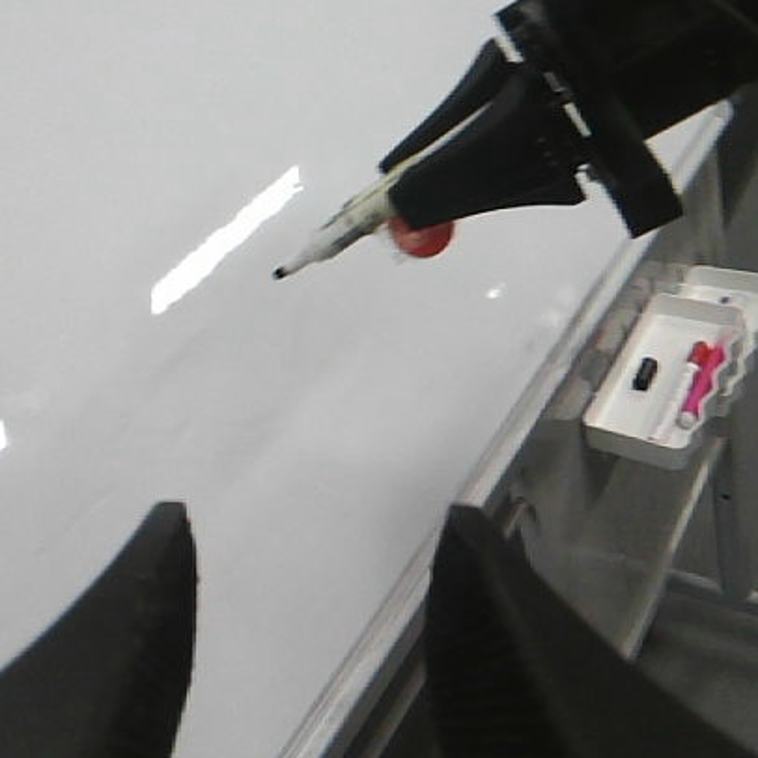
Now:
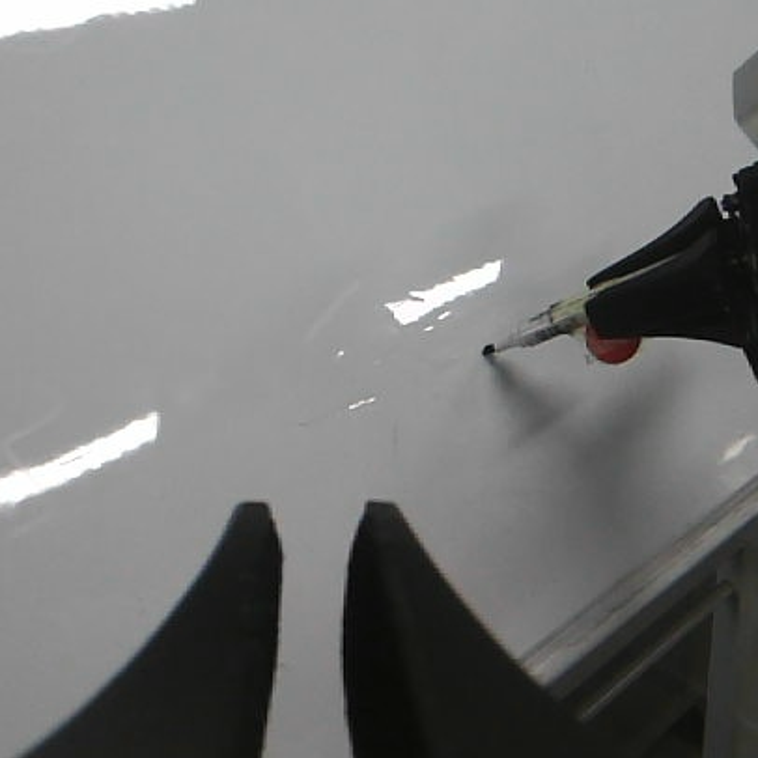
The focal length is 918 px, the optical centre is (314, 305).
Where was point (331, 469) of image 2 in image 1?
[81, 593]
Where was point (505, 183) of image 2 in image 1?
[193, 218]
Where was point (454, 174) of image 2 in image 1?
[136, 228]
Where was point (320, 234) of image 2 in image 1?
[0, 349]
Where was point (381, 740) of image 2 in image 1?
on the gripper
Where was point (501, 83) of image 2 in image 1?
[161, 112]
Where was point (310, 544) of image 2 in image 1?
hidden
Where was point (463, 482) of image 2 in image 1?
[228, 543]
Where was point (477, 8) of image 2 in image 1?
[113, 40]
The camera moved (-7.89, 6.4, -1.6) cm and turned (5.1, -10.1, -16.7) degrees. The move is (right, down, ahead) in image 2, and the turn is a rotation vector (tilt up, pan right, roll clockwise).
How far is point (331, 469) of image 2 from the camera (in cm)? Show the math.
In image 1: (81, 593)
Lens distortion: small
Without the rotation = (81, 593) rotated by (-5.1, 10.1, 16.7) degrees = (158, 616)
Parallax in x = 158 − 331 = -173 px
Pixels from centre = 158 − 314 = -156 px
Depth = (focal length × move right − pixels from centre × move ahead) / parallax = (918 × (-7.89) − (-156) × (-1.6)) / (-173) = (-7243.02 − 249.6) / (-173) = -7492.62 / (-173) = 43.3 cm
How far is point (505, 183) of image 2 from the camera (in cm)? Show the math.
In image 1: (193, 218)
Lens distortion: small
Without the rotation = (193, 218) rotated by (-5.1, 10.1, 16.7) degrees = (372, 292)
Parallax in x = 372 − 505 = -133 px
Pixels from centre = 372 − 314 = 58 px
Depth = (focal length × move right − pixels from centre × move ahead) / parallax = (918 × (-7.89) − 58 × (-1.6)) / (-133) = (-7243.02 − (-92.8)) / (-133) = -7150.22 / (-133) = 53.8 cm
